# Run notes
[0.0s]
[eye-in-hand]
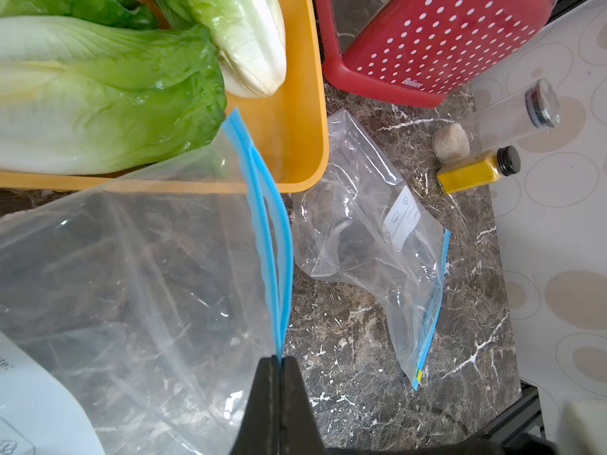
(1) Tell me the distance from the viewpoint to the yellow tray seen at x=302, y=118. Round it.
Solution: 29 centimetres
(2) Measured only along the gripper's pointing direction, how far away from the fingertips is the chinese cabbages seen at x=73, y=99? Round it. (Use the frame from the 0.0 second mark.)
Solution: 10 centimetres
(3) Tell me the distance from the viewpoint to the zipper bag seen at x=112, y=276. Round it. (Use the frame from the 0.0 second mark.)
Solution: 22 centimetres
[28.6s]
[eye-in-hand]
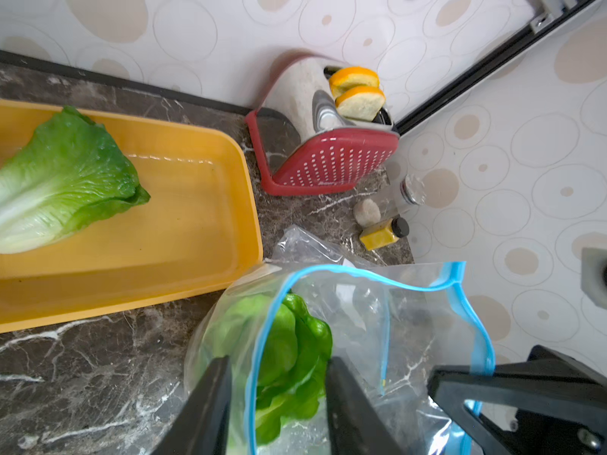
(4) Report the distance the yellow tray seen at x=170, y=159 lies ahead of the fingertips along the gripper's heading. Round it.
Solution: 39 centimetres
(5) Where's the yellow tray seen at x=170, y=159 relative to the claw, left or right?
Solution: Left
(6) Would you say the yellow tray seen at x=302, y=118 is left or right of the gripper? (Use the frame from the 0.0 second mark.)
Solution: Right
